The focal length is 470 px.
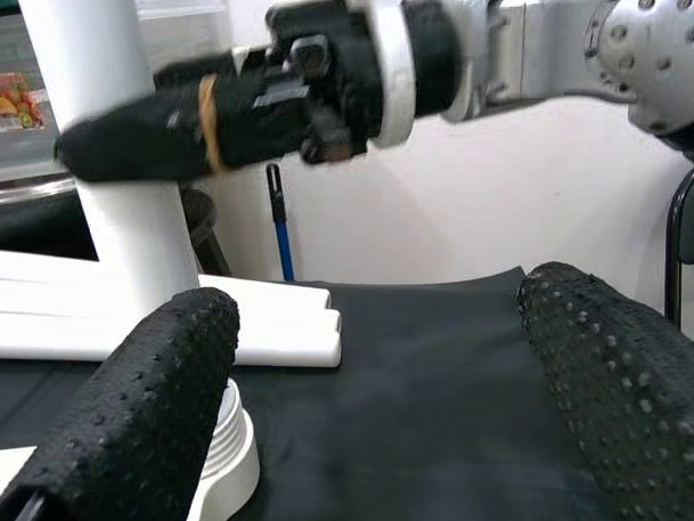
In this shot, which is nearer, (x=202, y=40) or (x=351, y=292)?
(x=351, y=292)

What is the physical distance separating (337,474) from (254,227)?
2.163ft

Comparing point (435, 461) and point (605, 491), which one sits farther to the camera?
point (435, 461)

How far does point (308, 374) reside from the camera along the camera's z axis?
336 millimetres

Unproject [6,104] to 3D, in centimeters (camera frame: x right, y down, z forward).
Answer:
(-36.2, -16.6, 49.4)

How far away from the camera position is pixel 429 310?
0.392 metres

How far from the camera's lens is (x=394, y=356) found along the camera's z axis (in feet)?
1.136

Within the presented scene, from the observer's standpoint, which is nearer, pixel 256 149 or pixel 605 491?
pixel 605 491

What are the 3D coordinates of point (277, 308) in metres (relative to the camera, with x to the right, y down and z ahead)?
(-0.055, 0.037, 0.366)

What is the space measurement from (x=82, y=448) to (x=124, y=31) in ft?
0.494

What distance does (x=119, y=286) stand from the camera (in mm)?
206

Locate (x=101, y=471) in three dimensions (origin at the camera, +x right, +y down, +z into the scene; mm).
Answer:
(-29, 25, 55)

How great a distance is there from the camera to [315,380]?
330 mm

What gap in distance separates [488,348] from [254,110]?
0.264 m

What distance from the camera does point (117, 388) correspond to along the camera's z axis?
63 mm

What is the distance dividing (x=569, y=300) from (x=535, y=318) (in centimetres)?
1.2

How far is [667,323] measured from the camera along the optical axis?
0.237 feet

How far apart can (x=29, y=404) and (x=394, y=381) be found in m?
0.251

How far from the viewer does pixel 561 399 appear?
0.275 ft

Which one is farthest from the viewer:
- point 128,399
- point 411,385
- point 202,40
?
point 202,40

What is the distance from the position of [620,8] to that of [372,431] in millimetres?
244

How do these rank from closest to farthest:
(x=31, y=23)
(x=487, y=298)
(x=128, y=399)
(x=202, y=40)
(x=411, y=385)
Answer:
(x=128, y=399)
(x=31, y=23)
(x=411, y=385)
(x=487, y=298)
(x=202, y=40)

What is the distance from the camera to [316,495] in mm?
252
